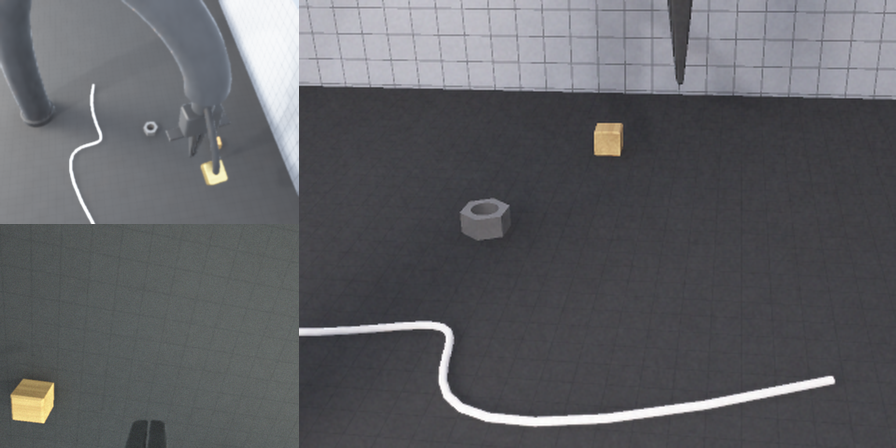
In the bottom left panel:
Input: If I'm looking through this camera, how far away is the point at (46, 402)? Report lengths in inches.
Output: ~8.6 inches
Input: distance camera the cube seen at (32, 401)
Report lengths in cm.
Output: ~20.9 centimetres
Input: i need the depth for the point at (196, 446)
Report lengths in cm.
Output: ~25.4 centimetres
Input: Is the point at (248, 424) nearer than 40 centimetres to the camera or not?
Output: Yes
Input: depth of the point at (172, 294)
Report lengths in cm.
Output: ~19.4 centimetres
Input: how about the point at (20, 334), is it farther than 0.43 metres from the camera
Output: No
